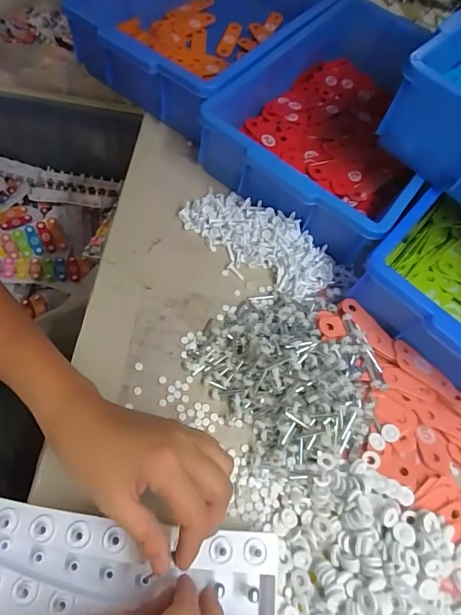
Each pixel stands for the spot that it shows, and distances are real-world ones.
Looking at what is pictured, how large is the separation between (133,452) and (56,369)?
105mm

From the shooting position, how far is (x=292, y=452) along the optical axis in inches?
15.04

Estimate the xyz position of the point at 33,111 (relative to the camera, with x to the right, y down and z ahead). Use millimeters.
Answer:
(-475, -475, 919)

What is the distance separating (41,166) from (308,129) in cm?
82.1

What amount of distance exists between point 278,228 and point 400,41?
381mm

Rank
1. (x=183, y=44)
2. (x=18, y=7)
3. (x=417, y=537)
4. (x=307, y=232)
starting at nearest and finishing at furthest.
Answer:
(x=417, y=537)
(x=307, y=232)
(x=183, y=44)
(x=18, y=7)

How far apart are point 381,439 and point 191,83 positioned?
0.424m

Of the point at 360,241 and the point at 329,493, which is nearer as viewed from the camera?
the point at 329,493

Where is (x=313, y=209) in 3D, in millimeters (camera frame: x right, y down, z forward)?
(87, -109, 432)

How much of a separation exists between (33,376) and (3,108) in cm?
90.0

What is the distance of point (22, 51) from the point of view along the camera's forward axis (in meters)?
1.028

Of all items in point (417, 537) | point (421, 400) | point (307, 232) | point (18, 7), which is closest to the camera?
point (417, 537)

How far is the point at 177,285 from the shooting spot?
44.6 cm

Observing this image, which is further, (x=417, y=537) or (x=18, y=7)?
(x=18, y=7)

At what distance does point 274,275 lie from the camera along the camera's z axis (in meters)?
0.475

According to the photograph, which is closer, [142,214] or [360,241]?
[360,241]

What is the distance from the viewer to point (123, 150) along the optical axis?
0.982 m

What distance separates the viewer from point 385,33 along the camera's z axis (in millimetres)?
577

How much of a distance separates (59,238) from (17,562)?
31.97 inches

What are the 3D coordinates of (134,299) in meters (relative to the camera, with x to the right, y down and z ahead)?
(-0.106, -0.012, 0.430)

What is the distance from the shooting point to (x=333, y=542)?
35.3 cm

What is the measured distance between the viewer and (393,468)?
15.50 inches

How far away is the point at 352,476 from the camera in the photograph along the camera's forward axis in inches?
14.62
